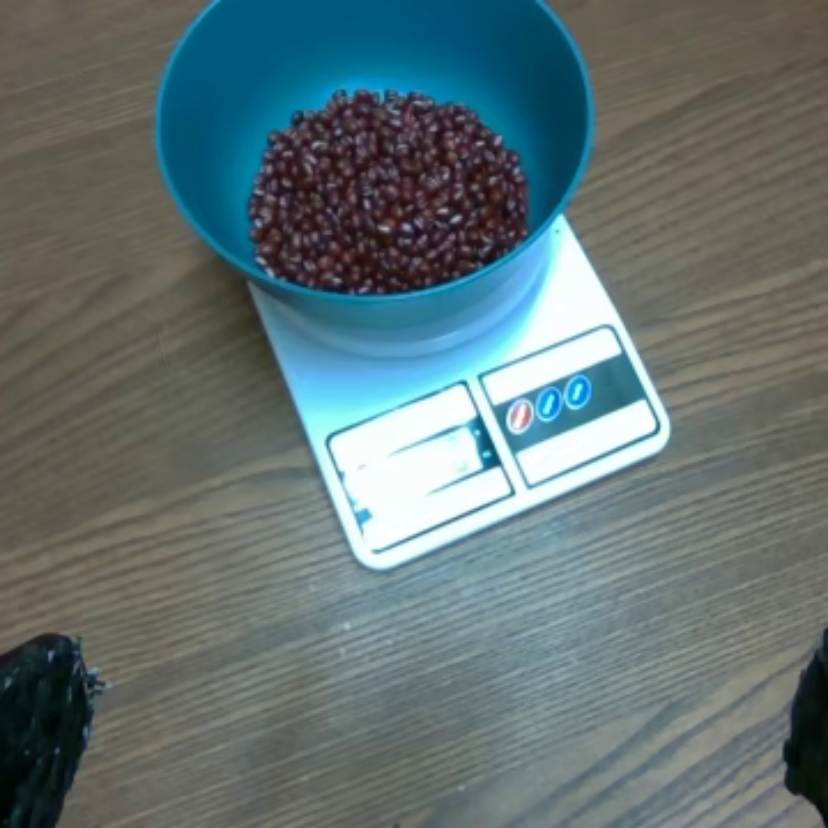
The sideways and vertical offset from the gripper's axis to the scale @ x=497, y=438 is 2.0 cm right and 8.2 cm down.
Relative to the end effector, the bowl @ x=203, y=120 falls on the left.
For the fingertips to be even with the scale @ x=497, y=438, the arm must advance 22.1 cm.
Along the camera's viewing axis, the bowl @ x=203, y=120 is 30.4 cm out.
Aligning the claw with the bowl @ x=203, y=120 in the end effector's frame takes 10.1 cm left and 4.7 cm up.
